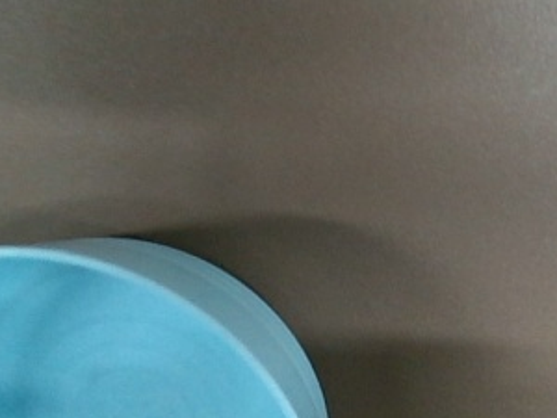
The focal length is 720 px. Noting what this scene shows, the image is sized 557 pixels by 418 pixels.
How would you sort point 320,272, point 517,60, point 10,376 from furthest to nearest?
point 10,376, point 320,272, point 517,60

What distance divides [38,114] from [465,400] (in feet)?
0.397

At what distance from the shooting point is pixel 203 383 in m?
0.189

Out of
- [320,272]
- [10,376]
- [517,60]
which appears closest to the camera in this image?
[517,60]

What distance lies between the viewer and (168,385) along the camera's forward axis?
19.2cm

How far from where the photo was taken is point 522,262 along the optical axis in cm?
16.2

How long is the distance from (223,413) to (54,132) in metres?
0.082

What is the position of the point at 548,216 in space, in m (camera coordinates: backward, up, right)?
(-0.158, -0.002, 0.062)

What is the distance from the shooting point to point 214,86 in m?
0.162

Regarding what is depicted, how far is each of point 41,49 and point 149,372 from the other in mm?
84

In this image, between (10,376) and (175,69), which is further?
(10,376)

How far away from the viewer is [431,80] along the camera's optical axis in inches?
6.07

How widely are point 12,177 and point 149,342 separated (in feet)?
0.171

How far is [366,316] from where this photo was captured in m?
0.172

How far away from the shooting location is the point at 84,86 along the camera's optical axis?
16.6 cm

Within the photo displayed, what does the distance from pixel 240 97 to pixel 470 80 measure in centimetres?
5.1

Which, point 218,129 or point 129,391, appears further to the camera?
point 129,391

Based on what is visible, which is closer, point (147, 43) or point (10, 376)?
point (147, 43)

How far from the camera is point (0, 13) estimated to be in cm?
16.4

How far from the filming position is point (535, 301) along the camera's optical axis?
16.4cm

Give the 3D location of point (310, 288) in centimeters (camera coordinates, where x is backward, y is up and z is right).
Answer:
(-17.2, -1.9, 0.8)

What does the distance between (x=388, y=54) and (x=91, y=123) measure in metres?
0.068

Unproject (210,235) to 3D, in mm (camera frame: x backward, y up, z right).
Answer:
(-173, -6, -15)
